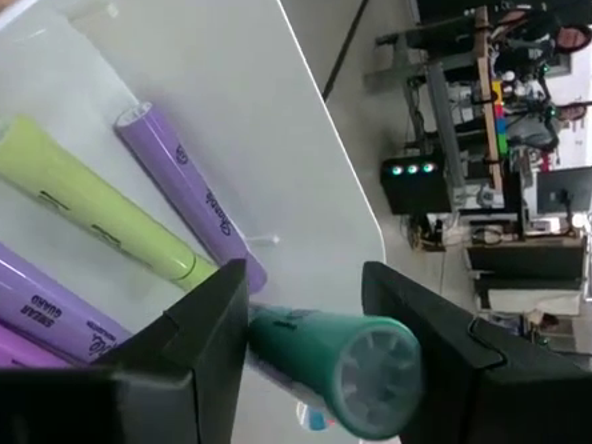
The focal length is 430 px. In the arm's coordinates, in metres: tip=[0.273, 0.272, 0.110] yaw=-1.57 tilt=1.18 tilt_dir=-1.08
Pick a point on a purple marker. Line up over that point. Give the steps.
Purple marker: pixel (144, 130)
Spot straight below the gripper: (52, 274)
Error right in the image ≈ 0.025 m
Error up in the image ≈ 0.056 m
Image right, in the arm's axes = (cos(yaw), sin(yaw)) = (cos(-1.57), sin(-1.57)) = (0.001, -1.000)
Image up, in the arm's axes = (-sin(yaw), cos(yaw)) = (1.000, 0.001)
Move = error right × image right + error up × image up = 0.025 × (0.001, -1.000) + 0.056 × (1.000, 0.001) = (0.056, -0.025) m
Goal = tip + move = (0.273, 0.272) + (0.056, -0.025) = (0.329, 0.247) m
Distance to move = √(0.056² + (-0.025)²) = 0.061 m
Already lined up (within 0.02 m)? 0.061 ≥ 0.02, so no
